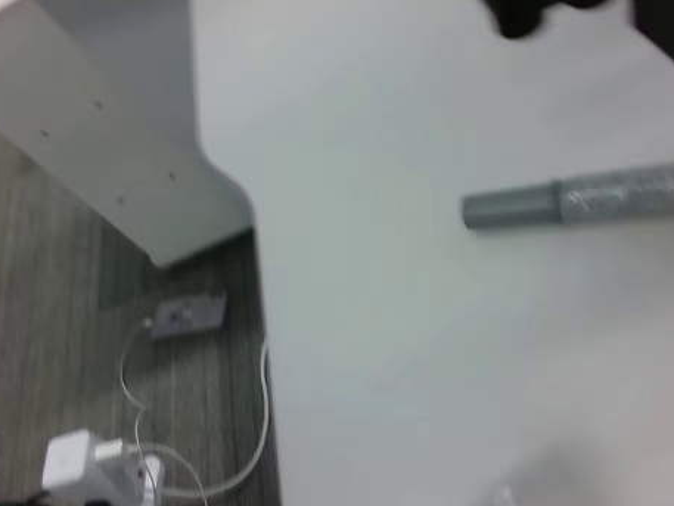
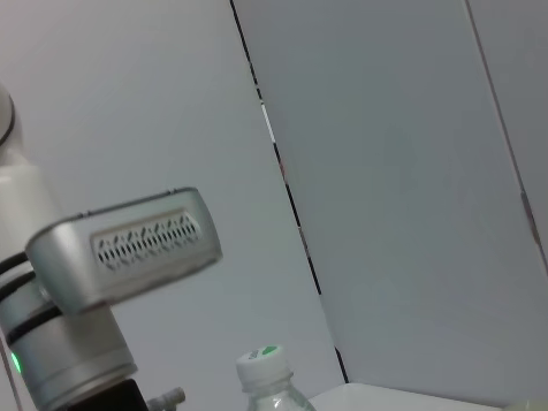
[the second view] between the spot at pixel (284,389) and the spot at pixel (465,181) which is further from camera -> The spot at pixel (465,181).
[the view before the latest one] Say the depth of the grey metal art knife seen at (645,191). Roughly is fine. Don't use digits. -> Twenty-six centimetres.
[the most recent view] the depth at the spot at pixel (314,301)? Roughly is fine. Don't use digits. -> Ninety-eight centimetres.
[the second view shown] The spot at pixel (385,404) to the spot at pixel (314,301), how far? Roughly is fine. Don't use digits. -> Nineteen centimetres.
